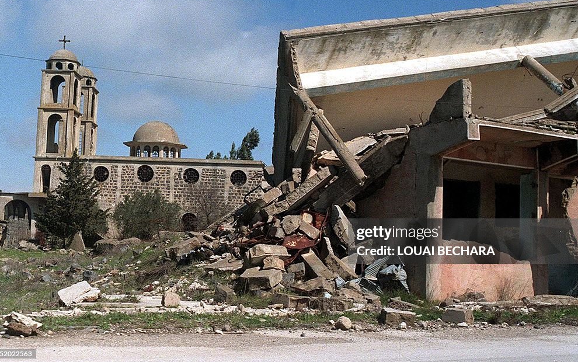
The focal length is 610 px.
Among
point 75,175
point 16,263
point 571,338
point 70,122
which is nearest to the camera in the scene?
point 571,338

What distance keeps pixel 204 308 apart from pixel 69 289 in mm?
2155

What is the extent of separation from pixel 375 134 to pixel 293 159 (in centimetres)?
220

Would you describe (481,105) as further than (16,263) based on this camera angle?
No

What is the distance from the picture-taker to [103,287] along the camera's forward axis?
12.5 metres

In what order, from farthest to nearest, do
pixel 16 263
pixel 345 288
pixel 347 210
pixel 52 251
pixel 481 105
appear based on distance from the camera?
1. pixel 52 251
2. pixel 16 263
3. pixel 481 105
4. pixel 347 210
5. pixel 345 288

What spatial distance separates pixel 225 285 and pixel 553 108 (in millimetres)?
7377

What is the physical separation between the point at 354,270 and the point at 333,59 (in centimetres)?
571

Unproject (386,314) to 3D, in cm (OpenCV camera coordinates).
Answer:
(135, 185, 845)

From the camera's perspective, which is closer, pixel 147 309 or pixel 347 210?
pixel 147 309

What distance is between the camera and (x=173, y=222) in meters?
33.4

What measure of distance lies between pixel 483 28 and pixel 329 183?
19.0ft

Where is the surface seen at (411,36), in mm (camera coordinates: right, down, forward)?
(2974, -3496, 14806)

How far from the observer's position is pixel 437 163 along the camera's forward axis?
11.0 meters

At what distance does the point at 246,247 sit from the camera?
41.9ft

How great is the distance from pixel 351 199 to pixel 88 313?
6249 mm

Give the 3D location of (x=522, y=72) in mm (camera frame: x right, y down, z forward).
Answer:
(6087, -2841, 15969)

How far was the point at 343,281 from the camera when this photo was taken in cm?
1068

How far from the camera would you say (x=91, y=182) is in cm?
3648

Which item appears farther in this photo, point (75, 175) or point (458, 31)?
point (75, 175)

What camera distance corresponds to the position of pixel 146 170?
37.0m

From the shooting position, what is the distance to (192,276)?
40.8 feet

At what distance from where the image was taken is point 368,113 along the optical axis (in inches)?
617
